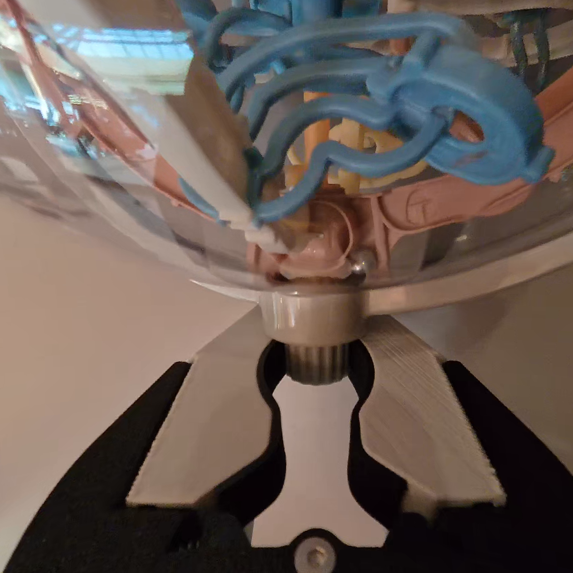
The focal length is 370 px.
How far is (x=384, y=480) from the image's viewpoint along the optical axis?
0.063 meters

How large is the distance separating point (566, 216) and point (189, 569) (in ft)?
0.311

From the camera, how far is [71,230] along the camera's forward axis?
22.3 cm

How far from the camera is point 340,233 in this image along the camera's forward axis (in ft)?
0.265

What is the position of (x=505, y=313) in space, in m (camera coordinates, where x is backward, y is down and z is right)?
(-0.163, 0.013, 0.105)

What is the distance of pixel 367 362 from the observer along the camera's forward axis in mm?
94

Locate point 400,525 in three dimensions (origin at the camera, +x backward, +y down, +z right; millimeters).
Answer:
(-53, 39, 19)

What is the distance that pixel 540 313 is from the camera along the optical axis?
0.158m

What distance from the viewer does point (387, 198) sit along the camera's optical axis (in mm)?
74

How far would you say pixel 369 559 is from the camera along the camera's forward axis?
0.047 metres

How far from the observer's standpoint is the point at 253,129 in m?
0.070

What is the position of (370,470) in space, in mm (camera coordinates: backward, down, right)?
(-66, 36, 17)

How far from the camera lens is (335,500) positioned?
20.0 cm
